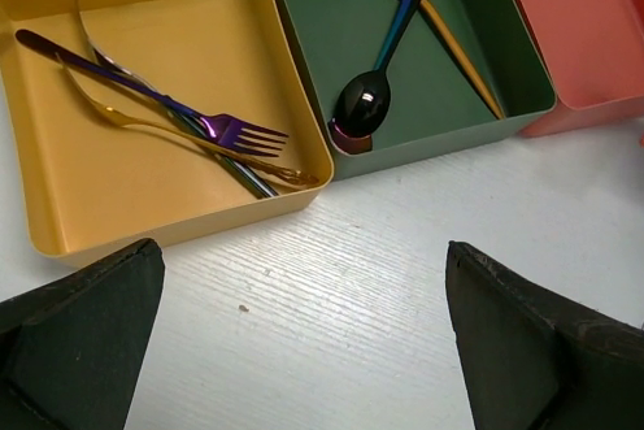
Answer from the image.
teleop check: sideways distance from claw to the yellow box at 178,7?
I'd say 10.8 cm left.
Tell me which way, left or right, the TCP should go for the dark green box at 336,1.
Looks like right.
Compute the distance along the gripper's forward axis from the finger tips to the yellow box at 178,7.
28.5 cm or so.
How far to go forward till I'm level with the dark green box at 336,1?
Around 31.8 cm forward.
